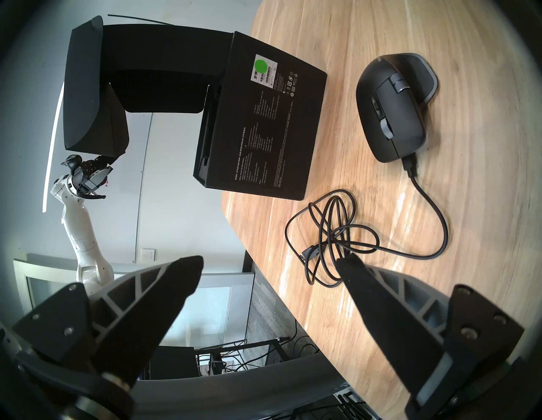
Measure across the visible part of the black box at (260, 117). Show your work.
Physical span ≈ 20.7 cm
Endpoints: (246, 192), (274, 47)
Apparent span = √((274 - 246)² + (192 - 47)²) = 148 px
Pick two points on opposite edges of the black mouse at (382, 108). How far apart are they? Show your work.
Physical span ≈ 6.5 cm
Endpoints: (358, 113), (428, 101)
Apparent span = √((428 - 358)² + (113 - 101)²) = 71 px
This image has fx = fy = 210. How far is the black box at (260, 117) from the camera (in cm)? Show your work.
Depth = focal length × physical span / apparent span = 210 × 20.7 / 148 = 29.4 cm
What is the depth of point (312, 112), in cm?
30.7
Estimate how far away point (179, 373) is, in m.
1.011
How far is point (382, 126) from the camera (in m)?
0.175
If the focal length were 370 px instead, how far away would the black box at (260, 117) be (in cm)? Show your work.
Depth = focal length × physical span / apparent span = 370 × 20.7 / 148 = 51.8 cm
